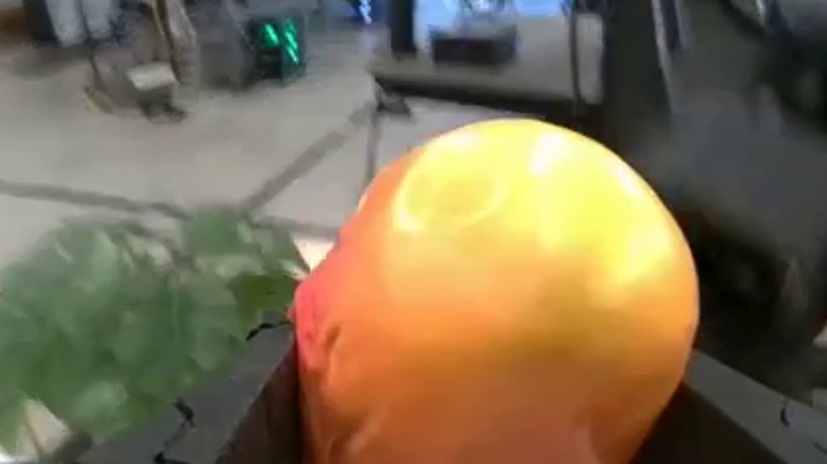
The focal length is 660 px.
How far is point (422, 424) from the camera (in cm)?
7.7
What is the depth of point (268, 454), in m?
0.076
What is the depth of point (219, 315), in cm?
33.7
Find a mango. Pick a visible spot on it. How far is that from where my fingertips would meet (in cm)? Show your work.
Where the fingertips would meet: pixel (457, 340), depth: about 11.0 cm
Mango: pixel (493, 341), depth: about 7.3 cm
Ahead = object depth - fingertip depth = 7.3 - 11.0 = -3.7 cm
Right of the fingertips: about 0.1 cm
Down from the fingertips: about -0.6 cm
Distance = sqrt(ahead^2 + right^2 + down^2) = sqrt((-3.7)^2 + 0.1^2 + (-0.6)^2) = 3.7 cm
